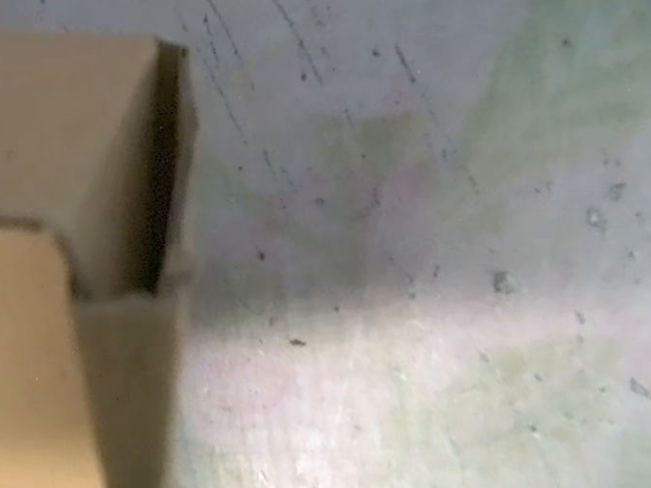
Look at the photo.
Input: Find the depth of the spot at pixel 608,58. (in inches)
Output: 5.5
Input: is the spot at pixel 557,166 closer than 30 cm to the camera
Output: yes
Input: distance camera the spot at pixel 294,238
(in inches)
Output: 5.5
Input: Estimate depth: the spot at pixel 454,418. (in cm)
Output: 15.1
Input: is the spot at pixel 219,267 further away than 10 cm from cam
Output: yes
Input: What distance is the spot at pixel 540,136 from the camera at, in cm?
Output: 14.1
